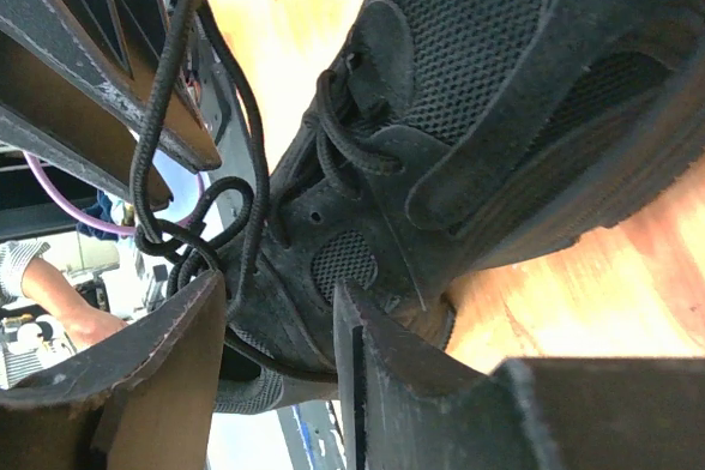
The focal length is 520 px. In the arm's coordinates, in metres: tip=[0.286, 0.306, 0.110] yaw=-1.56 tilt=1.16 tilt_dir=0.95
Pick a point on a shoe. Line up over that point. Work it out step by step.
Shoe: pixel (548, 56)
Going straight down, the gripper lands at: (312, 275)
Offset right in the picture ~ 0.054 m
Offset up in the picture ~ 0.062 m
Picture right, in the arm's axes = (cos(yaw), sin(yaw)) = (cos(-1.56), sin(-1.56)) = (0.011, -1.000)
Picture up, in the arm's axes = (-sin(yaw), cos(yaw)) = (1.000, 0.011)
Move = offset right * picture right + offset up * picture up = 0.054 * (0.011, -1.000) + 0.062 * (1.000, 0.011) = (0.063, -0.053) m
New position = tip + move = (0.286, 0.306) + (0.063, -0.053) = (0.349, 0.253) m
Length of the move = sqrt(0.063**2 + (-0.053)**2) = 0.082 m
Lined up to begin with (within 0.02 m)? 0.082 >= 0.02, so no
